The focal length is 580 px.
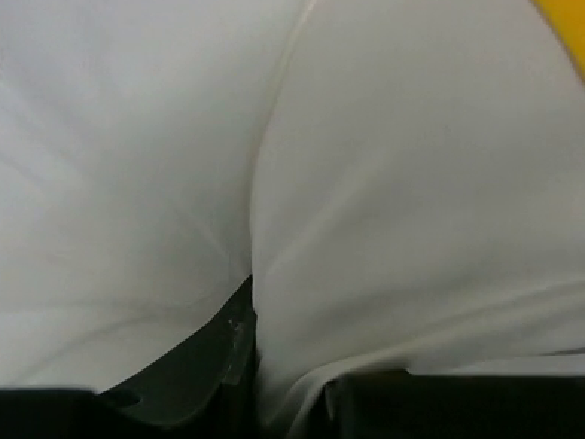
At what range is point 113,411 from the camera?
41 mm

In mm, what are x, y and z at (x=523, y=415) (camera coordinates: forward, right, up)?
(33, 13, -11)

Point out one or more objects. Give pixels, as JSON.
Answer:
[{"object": "puffy pillow", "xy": [55, 85]}]

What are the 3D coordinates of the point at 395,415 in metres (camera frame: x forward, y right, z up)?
(0.033, 0.006, -0.011)

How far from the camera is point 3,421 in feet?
0.110

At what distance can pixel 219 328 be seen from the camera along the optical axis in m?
0.107

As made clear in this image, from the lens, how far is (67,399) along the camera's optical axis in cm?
3.7

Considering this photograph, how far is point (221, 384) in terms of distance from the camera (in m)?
0.080

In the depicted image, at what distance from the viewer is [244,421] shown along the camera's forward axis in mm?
93

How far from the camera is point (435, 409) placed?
3.3 cm

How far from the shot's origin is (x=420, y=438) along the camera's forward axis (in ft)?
0.105
